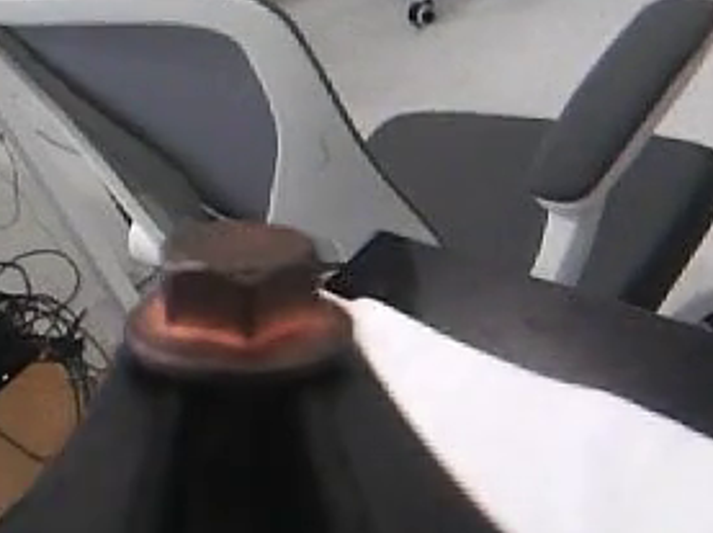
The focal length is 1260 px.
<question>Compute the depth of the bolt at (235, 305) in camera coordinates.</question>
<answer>10.5cm</answer>
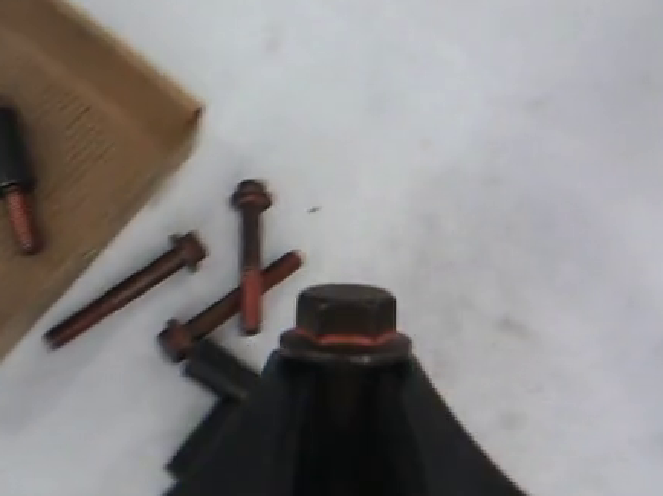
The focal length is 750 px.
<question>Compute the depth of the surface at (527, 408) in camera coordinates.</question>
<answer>37.0cm</answer>
